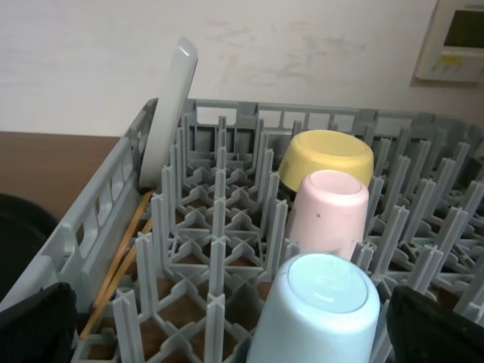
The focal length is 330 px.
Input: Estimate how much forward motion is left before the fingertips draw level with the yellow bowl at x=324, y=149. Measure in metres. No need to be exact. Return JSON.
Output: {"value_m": 0.29}
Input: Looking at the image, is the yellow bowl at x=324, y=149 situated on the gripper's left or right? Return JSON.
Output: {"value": "right"}
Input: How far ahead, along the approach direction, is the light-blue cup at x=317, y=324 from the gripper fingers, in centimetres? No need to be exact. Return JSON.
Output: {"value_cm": 5}
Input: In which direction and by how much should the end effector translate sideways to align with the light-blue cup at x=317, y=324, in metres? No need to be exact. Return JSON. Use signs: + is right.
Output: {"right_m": 0.04}
